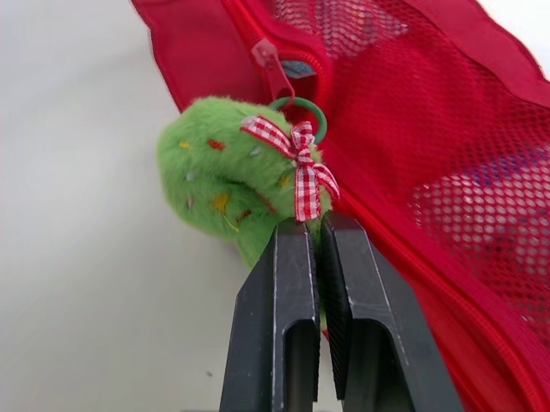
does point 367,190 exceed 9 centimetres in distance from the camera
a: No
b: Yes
b: Yes
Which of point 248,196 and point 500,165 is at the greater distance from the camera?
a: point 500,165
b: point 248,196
a: point 500,165
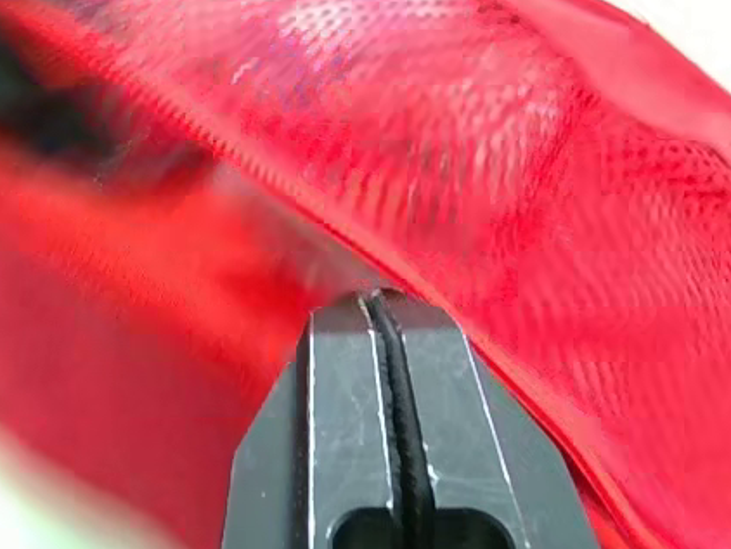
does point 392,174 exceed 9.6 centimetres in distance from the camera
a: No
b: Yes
b: Yes
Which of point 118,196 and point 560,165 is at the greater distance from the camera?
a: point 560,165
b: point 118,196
a: point 560,165
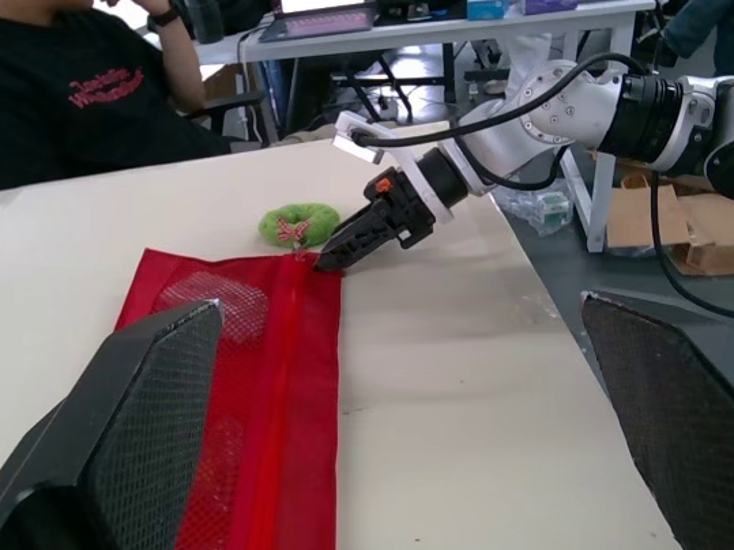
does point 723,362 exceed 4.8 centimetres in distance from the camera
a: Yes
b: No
a: Yes
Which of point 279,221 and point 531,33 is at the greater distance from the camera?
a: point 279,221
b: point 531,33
b: point 531,33
